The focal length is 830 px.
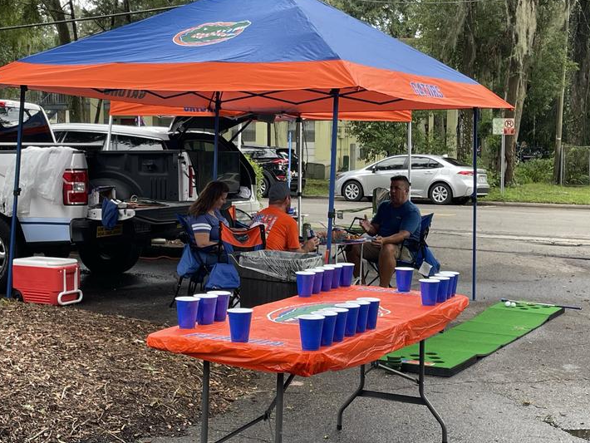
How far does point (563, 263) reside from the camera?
41.0 ft

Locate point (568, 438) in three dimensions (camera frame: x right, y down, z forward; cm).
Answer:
(164, 130, 495)

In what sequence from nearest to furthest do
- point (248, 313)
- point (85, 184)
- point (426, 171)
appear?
point (248, 313)
point (85, 184)
point (426, 171)

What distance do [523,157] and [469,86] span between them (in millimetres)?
49864

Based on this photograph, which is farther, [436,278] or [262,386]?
[262,386]

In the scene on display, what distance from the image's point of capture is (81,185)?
8.58 m

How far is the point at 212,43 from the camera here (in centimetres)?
740

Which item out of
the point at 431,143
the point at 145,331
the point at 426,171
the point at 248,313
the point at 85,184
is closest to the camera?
the point at 248,313

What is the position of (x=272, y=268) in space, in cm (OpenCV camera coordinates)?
(-17, 35, 617)

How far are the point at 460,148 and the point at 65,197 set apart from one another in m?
23.9

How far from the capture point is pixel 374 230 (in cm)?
910

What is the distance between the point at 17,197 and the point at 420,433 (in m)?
5.03

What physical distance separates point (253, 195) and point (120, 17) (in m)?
13.4

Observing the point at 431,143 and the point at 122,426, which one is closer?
the point at 122,426

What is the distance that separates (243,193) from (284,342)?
7.65m

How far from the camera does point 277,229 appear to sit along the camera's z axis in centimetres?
731

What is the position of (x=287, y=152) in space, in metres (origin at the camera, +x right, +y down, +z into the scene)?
(-0.26, -2.30, 27.59)

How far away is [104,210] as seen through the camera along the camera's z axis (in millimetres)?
8441

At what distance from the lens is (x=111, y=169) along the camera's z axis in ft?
29.8

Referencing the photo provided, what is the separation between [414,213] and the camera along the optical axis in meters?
8.79

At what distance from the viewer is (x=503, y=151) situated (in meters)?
26.0

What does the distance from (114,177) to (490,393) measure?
16.3 feet

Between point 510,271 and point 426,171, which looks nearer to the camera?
point 510,271
